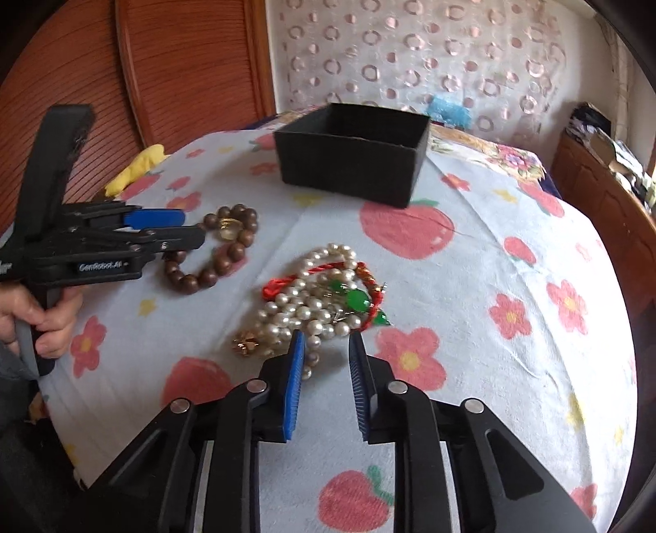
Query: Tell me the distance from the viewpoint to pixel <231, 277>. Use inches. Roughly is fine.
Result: 7 inches.
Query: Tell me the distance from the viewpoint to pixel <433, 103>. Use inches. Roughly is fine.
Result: 58 inches.
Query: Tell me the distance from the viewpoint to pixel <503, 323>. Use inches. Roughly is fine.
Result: 5 inches.
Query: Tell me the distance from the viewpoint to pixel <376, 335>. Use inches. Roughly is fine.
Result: 5 inches.
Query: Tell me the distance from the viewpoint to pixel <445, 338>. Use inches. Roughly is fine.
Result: 5 inches.
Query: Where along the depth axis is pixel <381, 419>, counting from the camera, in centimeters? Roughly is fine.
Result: 7 centimeters.
